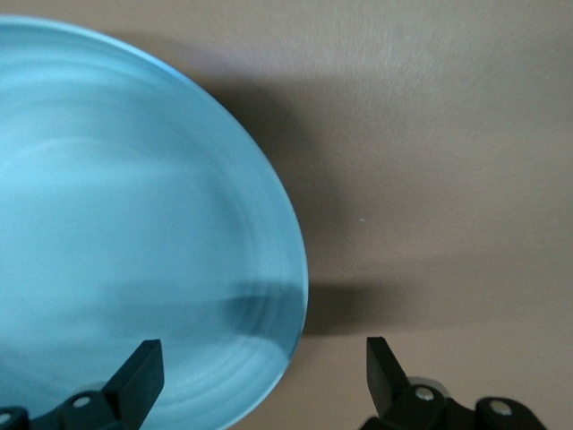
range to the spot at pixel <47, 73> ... 13.4 cm.
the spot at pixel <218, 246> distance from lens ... 15.8 cm.
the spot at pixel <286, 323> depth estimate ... 15.5 cm.
